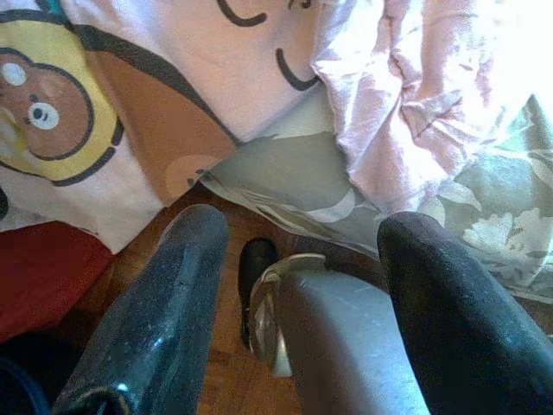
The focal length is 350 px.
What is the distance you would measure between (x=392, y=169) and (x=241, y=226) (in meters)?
0.448

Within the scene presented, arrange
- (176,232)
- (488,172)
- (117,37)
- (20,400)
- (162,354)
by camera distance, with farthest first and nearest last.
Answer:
(20,400), (488,172), (117,37), (176,232), (162,354)

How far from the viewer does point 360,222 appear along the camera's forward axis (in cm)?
26.6

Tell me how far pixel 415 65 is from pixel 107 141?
17.5 centimetres

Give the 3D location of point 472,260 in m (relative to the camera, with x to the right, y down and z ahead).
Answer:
(0.041, 0.011, 0.070)

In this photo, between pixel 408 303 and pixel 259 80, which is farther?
pixel 259 80

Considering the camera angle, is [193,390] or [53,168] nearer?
[193,390]

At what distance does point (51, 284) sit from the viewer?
18.99 inches

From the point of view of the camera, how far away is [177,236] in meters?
0.078

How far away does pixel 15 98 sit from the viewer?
17.5cm

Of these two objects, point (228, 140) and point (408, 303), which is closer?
point (408, 303)

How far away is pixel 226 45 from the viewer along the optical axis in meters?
0.175

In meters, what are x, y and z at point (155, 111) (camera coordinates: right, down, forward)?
(-0.062, -0.051, 0.183)

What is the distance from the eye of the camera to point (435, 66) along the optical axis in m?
0.191

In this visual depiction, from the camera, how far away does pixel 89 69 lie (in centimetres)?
17.1

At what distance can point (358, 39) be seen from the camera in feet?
0.561

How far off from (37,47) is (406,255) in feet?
0.616

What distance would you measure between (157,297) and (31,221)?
0.274 metres

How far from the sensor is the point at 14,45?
16.5 cm

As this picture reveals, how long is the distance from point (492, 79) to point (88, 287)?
605 millimetres

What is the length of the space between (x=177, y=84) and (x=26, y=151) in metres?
0.097

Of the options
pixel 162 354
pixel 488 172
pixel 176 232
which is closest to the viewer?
pixel 162 354

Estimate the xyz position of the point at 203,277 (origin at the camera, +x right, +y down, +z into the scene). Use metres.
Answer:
(-0.014, 0.014, 0.072)
